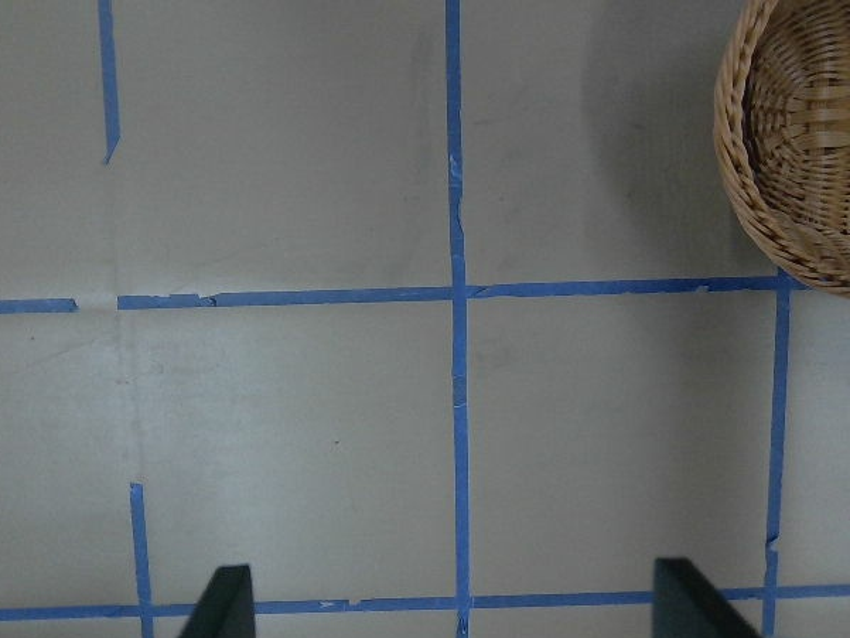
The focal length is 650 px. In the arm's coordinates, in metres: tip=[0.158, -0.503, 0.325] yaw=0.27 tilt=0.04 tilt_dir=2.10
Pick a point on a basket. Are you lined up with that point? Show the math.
Basket: at (782, 91)
Going straight down, the gripper lands at: (423, 394)
Error right in the image ≈ 0.250 m
Error up in the image ≈ 0.208 m
Image right, in the arm's axes = (cos(yaw), sin(yaw)) = (cos(0.27), sin(0.27)) = (0.964, 0.267)
Image up, in the arm's axes = (-sin(yaw), cos(yaw)) = (-0.267, 0.964)
Move = error right × image right + error up × image up = 0.250 × (0.964, 0.267) + 0.208 × (-0.267, 0.964) = (0.185, 0.267) m
New position = tip + move = (0.158, -0.503) + (0.185, 0.267) = (0.343, -0.236) m
Distance to move = √(0.185² + 0.267²) = 0.325 m
Lined up (within 0.02 m)? 0.325 ≥ 0.02, so no
